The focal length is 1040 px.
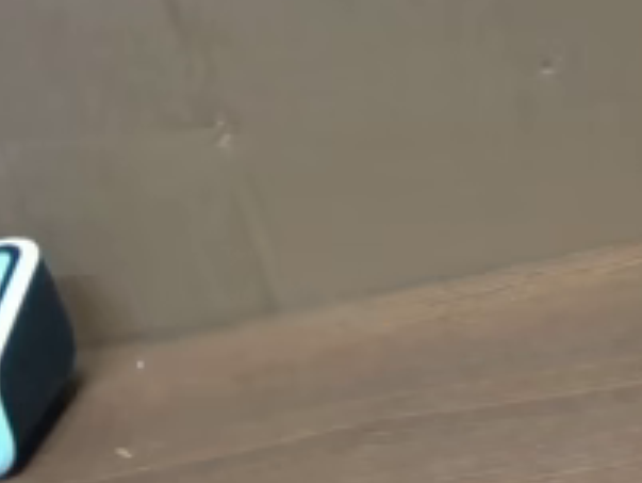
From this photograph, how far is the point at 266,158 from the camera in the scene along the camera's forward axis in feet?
2.083

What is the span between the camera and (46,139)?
654 millimetres

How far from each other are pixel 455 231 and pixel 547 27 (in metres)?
0.136

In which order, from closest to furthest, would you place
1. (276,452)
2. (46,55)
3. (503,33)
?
(276,452) → (503,33) → (46,55)

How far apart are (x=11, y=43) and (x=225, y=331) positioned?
0.204 m

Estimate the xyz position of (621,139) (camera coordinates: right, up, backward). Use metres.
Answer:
(0.176, 0.061, -0.591)

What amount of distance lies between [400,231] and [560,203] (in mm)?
99

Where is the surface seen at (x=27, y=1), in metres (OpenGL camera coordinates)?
(-0.158, 0.132, -0.623)

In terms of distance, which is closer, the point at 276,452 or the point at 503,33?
the point at 276,452

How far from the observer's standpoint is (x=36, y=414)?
592 millimetres

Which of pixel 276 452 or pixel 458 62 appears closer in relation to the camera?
pixel 276 452

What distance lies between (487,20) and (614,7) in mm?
72

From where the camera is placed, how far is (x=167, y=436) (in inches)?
21.86

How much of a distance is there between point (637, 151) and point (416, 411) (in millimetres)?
213

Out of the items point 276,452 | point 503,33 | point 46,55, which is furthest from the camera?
point 46,55

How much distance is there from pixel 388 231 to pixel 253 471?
0.195m

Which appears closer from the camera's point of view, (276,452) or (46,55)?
(276,452)

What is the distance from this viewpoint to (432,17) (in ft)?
1.916

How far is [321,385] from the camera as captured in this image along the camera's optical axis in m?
0.558

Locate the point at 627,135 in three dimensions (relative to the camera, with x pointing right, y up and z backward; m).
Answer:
(0.180, 0.062, -0.589)

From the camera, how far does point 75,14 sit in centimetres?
62.1

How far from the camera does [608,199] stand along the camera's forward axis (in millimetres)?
606

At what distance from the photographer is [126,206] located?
2.177 feet
